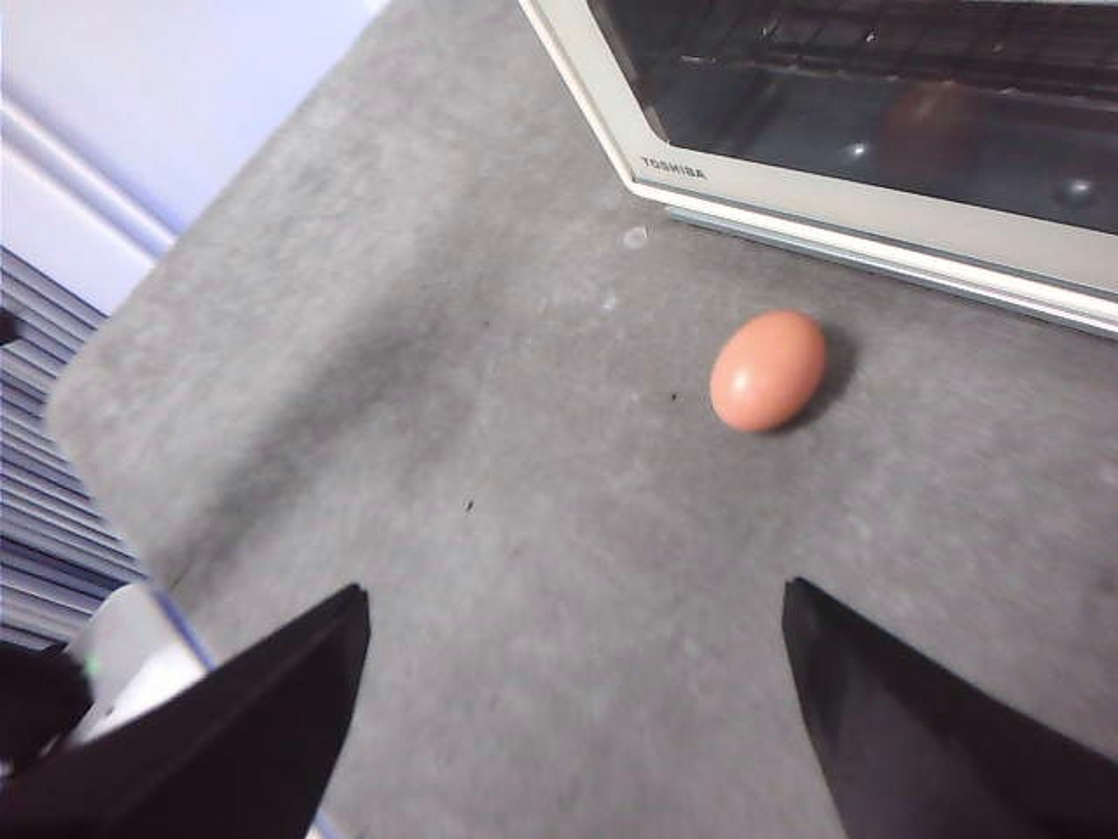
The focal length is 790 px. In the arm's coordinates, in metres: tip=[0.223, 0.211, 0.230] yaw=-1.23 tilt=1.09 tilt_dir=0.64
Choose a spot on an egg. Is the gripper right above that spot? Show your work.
Egg: pixel (766, 374)
Spot straight below the gripper: (865, 828)
Gap right in the picture ≈ 0.002 m
Gap up in the picture ≈ 0.168 m
Picture right, in the arm's axes = (cos(yaw), sin(yaw)) = (cos(-1.23), sin(-1.23)) = (0.334, -0.942)
Picture up, in the arm's axes = (-sin(yaw), cos(yaw)) = (0.942, 0.334)
Move = gap right * picture right + gap up * picture up = 0.002 * (0.334, -0.942) + 0.168 * (0.942, 0.334) = (0.159, 0.054) m
New position = tip + move = (0.223, 0.211) + (0.159, 0.054) = (0.382, 0.265) m
Length of the move = sqrt(0.159^2 + 0.054^2) = 0.168 m
Lined up (within 0.02 m)? 0.168 >= 0.02, so no
